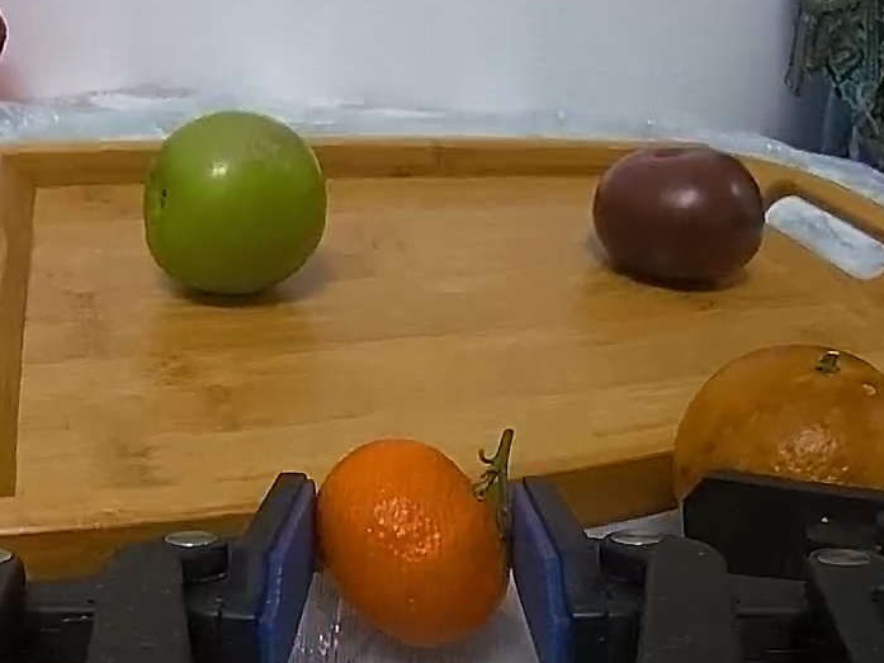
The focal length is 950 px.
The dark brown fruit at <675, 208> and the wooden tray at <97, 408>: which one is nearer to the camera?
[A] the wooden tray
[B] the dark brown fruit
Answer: [A]
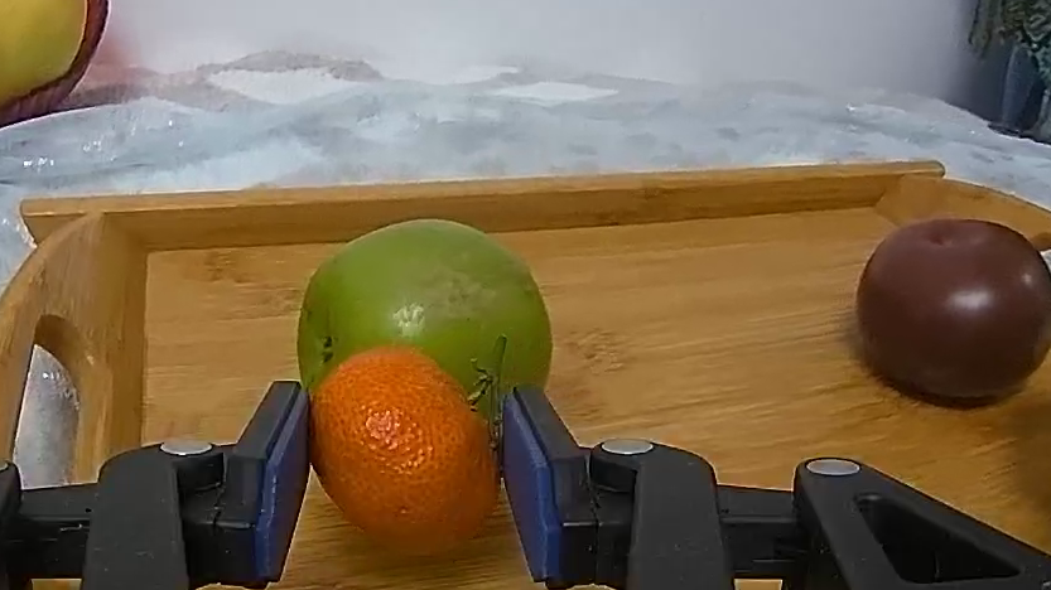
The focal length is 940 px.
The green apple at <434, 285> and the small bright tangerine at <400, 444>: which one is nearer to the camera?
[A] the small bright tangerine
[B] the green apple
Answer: [A]
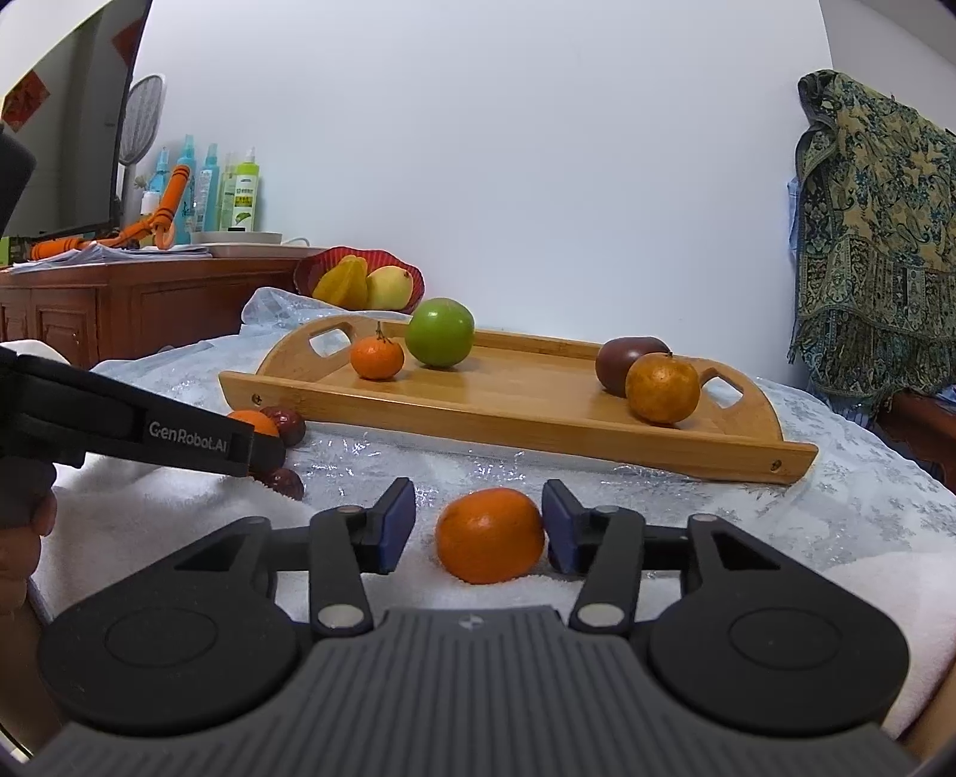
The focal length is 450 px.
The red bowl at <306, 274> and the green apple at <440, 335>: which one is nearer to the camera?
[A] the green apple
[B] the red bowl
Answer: [A]
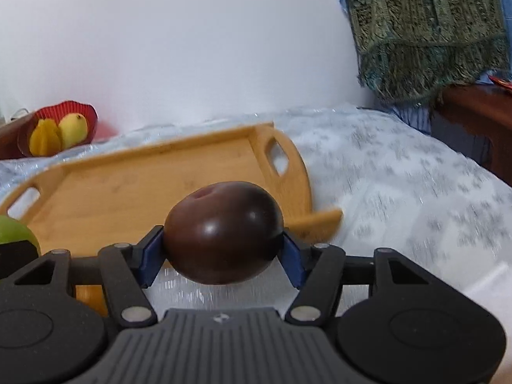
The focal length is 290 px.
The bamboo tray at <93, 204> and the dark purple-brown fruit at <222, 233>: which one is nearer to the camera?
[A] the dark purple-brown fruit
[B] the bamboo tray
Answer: [A]
